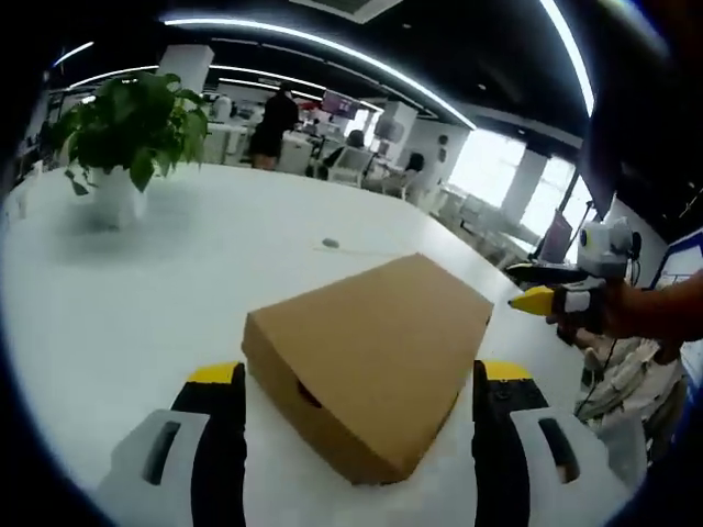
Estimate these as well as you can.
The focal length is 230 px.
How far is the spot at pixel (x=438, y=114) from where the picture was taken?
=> Roughly 5.14 m.
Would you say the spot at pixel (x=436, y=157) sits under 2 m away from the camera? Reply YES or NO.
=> NO
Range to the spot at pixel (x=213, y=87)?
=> That's 3.66 m.
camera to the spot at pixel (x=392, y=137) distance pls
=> Roughly 3.45 m.
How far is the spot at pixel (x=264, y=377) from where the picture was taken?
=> Depth: 0.16 m.
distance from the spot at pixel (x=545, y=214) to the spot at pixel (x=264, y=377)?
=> Somewhere around 5.12 m.
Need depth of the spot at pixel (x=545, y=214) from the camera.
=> Looks like 3.47 m.
